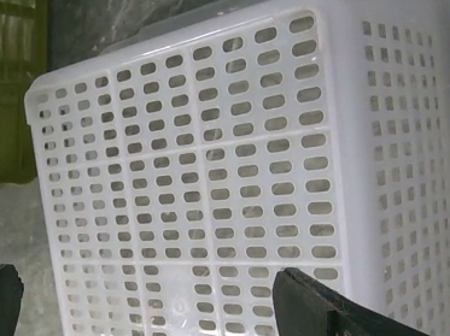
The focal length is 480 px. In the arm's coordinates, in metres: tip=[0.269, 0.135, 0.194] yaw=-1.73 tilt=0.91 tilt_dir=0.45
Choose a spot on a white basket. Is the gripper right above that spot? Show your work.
White basket: pixel (256, 140)
Where the gripper would land: (264, 229)
Offset right in the image ≈ -0.006 m
Offset up in the image ≈ 0.041 m
Image right, in the arm's axes = (cos(yaw), sin(yaw)) = (cos(-1.73), sin(-1.73)) = (-0.159, -0.987)
Image up, in the arm's axes = (-sin(yaw), cos(yaw)) = (0.987, -0.159)
Move = offset right × image right + offset up × image up = -0.006 × (-0.159, -0.987) + 0.041 × (0.987, -0.159) = (0.041, -0.001) m
Goal = tip + move = (0.269, 0.135) + (0.041, -0.001) = (0.310, 0.134) m
Distance to move = √(0.041² + (-0.001)²) = 0.041 m
Lined up (within 0.02 m)? 0.041 ≥ 0.02, so no
